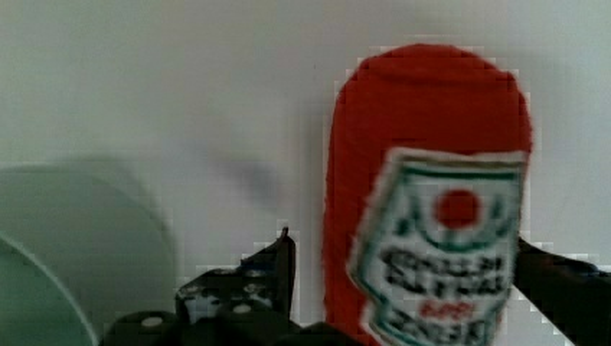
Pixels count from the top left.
what is distance of the surface at 42,150 to the camera
In mm, please. Answer in JSON.
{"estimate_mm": 196}
Locate the ketchup with one point. Answer in JSON.
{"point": [428, 195]}
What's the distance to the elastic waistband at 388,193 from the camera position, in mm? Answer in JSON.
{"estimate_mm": null}
